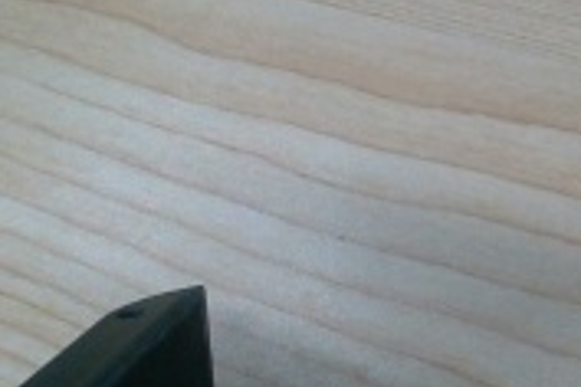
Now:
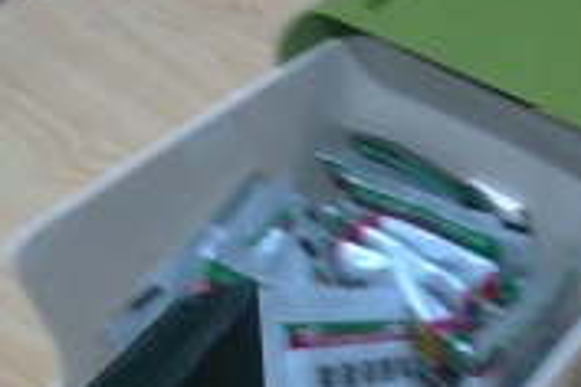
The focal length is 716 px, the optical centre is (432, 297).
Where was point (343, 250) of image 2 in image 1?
out of view
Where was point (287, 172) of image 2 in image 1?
out of view
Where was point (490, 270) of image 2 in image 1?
out of view
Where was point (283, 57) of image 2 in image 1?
out of view
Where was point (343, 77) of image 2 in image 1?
out of view
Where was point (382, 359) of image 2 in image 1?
out of view
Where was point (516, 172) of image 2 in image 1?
out of view
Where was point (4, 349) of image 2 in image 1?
out of view
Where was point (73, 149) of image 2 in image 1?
out of view
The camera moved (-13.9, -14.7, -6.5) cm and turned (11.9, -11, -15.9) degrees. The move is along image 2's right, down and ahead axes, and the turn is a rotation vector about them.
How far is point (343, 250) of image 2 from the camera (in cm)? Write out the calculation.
Match in image 1: out of view, so can't triangulate
Estimated depth ≈ 23.6 cm
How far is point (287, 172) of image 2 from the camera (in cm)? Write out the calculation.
Match in image 1: out of view, so can't triangulate
Estimated depth ≈ 24.7 cm
